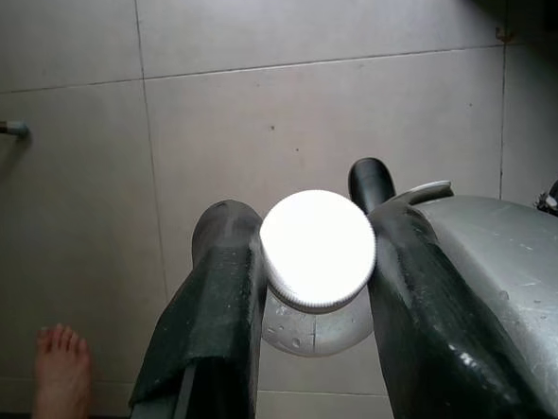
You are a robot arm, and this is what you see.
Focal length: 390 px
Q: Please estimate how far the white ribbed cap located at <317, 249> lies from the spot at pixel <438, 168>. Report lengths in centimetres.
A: About 59.0 cm.
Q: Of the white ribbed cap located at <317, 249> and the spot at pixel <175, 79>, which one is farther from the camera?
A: The spot at pixel <175, 79>.
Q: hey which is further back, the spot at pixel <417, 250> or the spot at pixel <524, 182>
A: The spot at pixel <524, 182>.
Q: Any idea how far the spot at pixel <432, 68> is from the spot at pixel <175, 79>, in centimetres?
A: About 42.6 cm.
